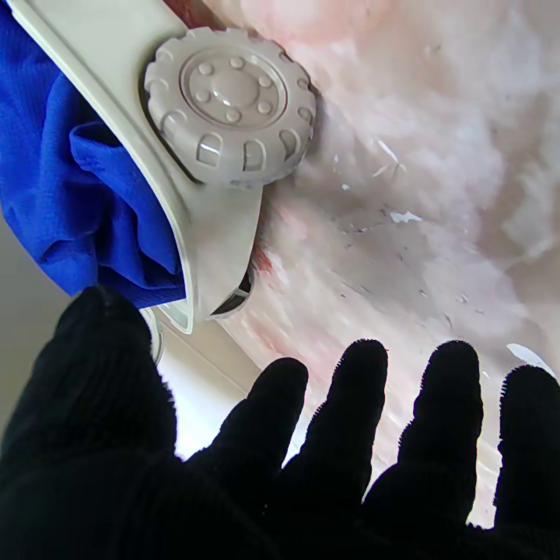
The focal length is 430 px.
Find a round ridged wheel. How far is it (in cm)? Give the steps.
Pixel: (232, 106)
Opposite edges: (148, 105), (316, 110)
Size in pixels = √((316 - 148)² + (110 - 105)²) = 168 px
Real size ≈ 5.6 cm
Distance from the camera = focal length · real size / size in pixels = 430 · 5.6 / 168 = 14.3 cm
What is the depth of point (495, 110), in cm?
11.2
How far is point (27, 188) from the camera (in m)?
0.195
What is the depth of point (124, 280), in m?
0.228
